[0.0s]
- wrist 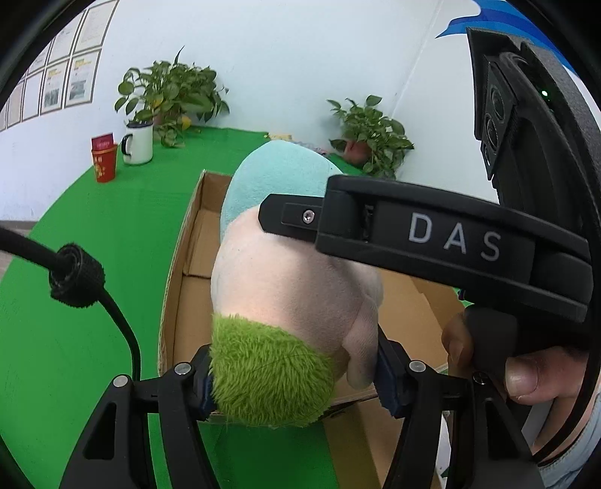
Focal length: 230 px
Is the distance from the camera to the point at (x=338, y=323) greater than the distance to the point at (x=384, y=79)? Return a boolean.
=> false
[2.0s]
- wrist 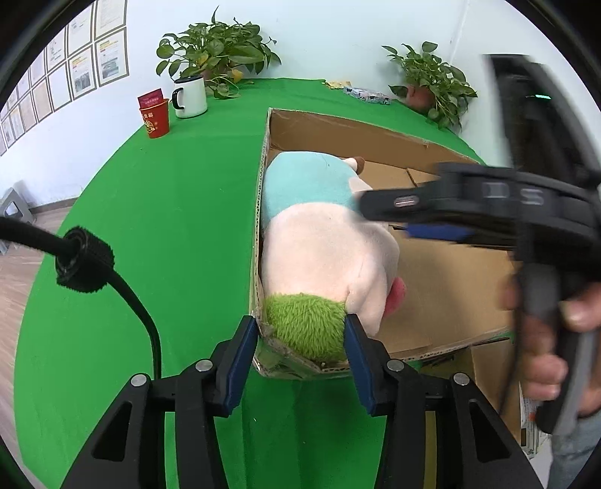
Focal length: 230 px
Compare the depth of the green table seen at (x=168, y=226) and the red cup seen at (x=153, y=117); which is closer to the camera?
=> green table
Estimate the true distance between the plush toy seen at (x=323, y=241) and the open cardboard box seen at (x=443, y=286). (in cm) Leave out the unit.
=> 18.7
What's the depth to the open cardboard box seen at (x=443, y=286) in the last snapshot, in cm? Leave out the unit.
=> 23.1
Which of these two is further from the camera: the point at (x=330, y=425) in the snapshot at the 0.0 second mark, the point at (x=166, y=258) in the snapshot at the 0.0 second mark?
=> point at (x=166, y=258) in the snapshot at the 0.0 second mark
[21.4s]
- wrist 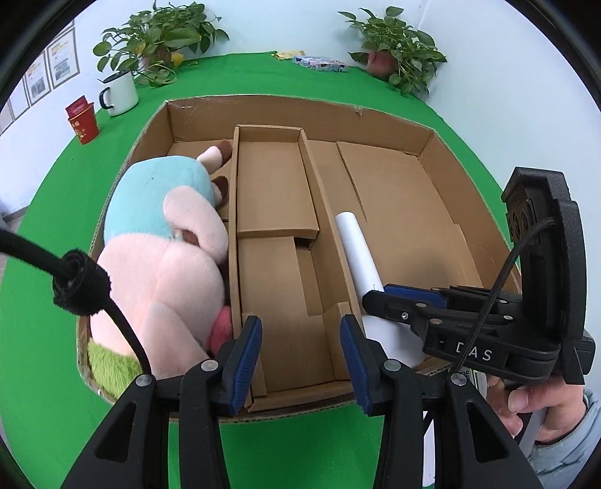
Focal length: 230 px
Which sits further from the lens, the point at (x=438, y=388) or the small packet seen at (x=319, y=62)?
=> small packet seen at (x=319, y=62)
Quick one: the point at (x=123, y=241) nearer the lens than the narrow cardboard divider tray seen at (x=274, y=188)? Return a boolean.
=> true
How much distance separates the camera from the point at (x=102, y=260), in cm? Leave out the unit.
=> 9.7
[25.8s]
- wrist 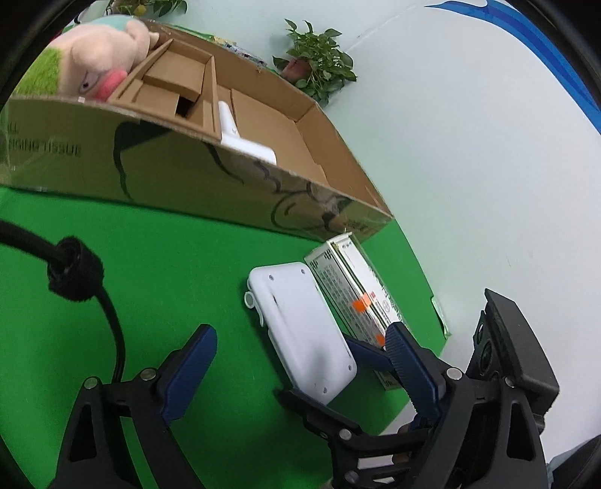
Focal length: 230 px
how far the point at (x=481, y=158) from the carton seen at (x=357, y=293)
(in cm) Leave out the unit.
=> 64.1
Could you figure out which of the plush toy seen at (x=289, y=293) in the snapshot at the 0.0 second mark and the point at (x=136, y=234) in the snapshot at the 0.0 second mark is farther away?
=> point at (x=136, y=234) in the snapshot at the 0.0 second mark
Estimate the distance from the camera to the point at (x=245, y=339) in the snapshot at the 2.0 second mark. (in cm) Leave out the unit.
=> 9.4
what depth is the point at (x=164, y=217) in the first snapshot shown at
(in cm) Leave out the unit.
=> 33.4
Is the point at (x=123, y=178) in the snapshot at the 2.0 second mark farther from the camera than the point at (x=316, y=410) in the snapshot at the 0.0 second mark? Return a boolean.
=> true
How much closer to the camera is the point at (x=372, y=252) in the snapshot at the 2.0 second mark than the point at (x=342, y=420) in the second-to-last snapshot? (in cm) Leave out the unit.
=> 3.3
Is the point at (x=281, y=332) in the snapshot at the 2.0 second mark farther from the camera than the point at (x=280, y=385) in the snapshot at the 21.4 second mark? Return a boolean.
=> false
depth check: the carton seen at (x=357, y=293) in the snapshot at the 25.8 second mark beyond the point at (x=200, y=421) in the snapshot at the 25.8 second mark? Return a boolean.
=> true
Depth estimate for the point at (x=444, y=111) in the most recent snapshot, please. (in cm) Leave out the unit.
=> 54.1
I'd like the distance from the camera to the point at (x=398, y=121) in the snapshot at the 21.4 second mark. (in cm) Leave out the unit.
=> 30.3
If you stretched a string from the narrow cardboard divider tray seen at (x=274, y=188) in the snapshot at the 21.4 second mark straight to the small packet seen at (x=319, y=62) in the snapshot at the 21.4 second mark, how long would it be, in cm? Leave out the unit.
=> 73.4
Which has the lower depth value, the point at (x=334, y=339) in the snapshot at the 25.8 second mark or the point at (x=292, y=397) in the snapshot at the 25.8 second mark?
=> point at (x=292, y=397) in the snapshot at the 25.8 second mark
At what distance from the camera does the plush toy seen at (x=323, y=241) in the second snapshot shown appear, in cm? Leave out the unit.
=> 13.2
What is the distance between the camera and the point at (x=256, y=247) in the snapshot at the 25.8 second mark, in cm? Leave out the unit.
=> 19.8
